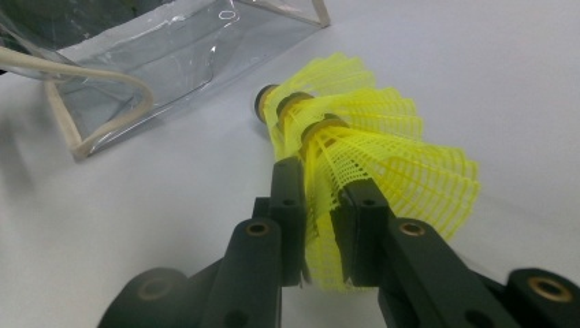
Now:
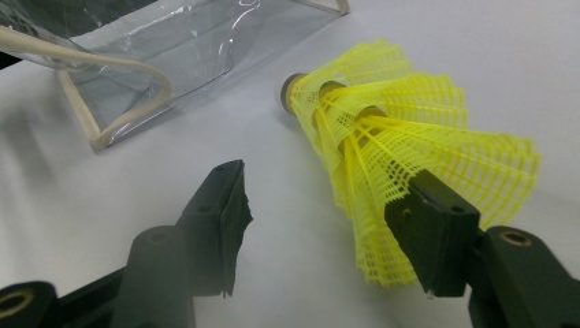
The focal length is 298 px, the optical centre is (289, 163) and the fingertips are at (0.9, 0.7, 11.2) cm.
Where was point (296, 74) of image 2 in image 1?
[270, 85]
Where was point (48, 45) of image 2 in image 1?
[32, 59]
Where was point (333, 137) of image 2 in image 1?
[290, 148]
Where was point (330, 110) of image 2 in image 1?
[292, 121]
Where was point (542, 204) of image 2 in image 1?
[495, 210]
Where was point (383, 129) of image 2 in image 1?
[336, 140]
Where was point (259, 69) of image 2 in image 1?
[238, 80]
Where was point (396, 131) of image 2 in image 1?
[343, 143]
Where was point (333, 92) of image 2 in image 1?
[298, 103]
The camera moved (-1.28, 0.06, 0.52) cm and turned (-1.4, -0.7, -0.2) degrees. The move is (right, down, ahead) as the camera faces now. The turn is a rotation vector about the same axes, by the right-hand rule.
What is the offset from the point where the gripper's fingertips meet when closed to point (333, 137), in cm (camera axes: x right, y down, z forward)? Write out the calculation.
Match in image 1: (290, 148)
Lens distortion: small
With the camera's turn undone = (290, 148) rotated by (1.4, 0.7, 0.2) degrees = (294, 141)
Parallax in x = 294 - 333 = -39 px
Pixels from centre = 294 - 289 = 5 px
Depth = (focal length * move right - pixels from centre * move ahead) / parallax = (298 * (-1.28) - 5 * 0.52) / (-39) = (-381.44 - 2.6) / (-39) = -384.04 / (-39) = 9.8 cm
Right of the camera = (x - centre x) * depth / focal length = (333 - 289) * 9.8 / 298 = 1.4 cm
Down from the camera = (y - centre y) * depth / focal length = (137 - 163) * 9.8 / 298 = -0.9 cm
From the fingertips = (right, down, depth) - fingertips = (1.4, -0.9, 9.8) - (0.9, 0.7, 11.2) = (0.5, -1.6, -1.4) cm
Between the fingers? no
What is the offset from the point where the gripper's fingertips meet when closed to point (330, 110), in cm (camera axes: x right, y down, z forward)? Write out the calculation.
Match in image 1: (292, 121)
Lens distortion: small
With the camera's turn undone = (292, 121) rotated by (1.4, 0.7, 0.2) degrees = (296, 114)
Parallax in x = 296 - 330 = -34 px
Pixels from centre = 296 - 289 = 7 px
Depth = (focal length * move right - pixels from centre * move ahead) / parallax = (298 * (-1.28) - 7 * 0.52) / (-34) = (-381.44 - 3.64) / (-34) = -385.08 / (-34) = 11.3 cm
Right of the camera = (x - centre x) * depth / focal length = (330 - 289) * 11.3 / 298 = 1.6 cm
Down from the camera = (y - centre y) * depth / focal length = (110 - 163) * 11.3 / 298 = -2.0 cm
From the fingertips = (right, down, depth) - fingertips = (1.6, -2.0, 11.3) - (0.9, 0.7, 11.2) = (0.7, -2.7, 0.1) cm
Between the fingers? no
